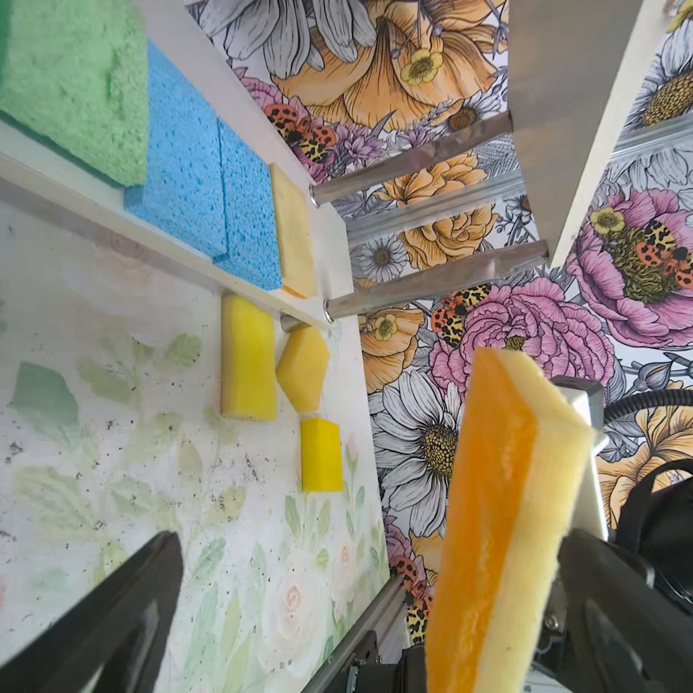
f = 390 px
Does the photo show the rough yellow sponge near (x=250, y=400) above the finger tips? Yes.
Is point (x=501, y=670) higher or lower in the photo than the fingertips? In the photo, point (x=501, y=670) appears lower than the fingertips.
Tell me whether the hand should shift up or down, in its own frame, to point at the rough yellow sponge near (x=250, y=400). In the tool frame, pointing straight at the rough yellow sponge near (x=250, y=400) requires the gripper to move down.
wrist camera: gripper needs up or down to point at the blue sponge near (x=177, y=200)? Nudge it up.
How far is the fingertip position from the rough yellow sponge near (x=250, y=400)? approx 12.6 inches
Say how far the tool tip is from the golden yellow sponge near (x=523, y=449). Looks like 1.8 inches.
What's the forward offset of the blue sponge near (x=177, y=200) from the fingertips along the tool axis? The blue sponge near (x=177, y=200): 8.0 inches.
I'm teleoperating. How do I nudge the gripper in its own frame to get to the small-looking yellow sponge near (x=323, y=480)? Move 2.3 inches left, 11.4 inches down and 12.0 inches forward.
